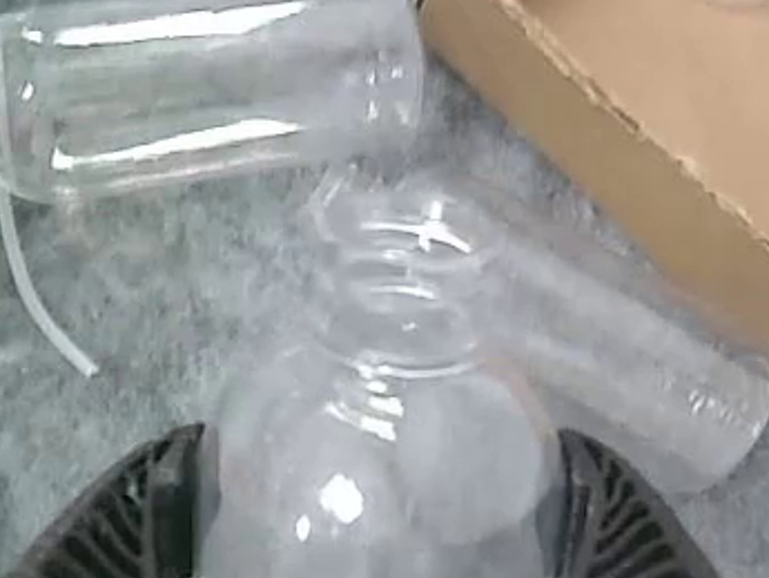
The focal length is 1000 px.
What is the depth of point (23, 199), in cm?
23.7
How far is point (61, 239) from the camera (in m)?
0.237
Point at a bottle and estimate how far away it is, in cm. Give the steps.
Pixel: (108, 97)
Edges: (143, 0), (165, 182)
Span in pixels = sqrt((165 - 143)**2 + (182 - 0)**2) = 183 px
True span ~ 4.7 cm
Depth = focal length * true span / span in pixels = 1000 * 4.7 / 183 = 25.7 cm
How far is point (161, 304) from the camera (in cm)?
23.9
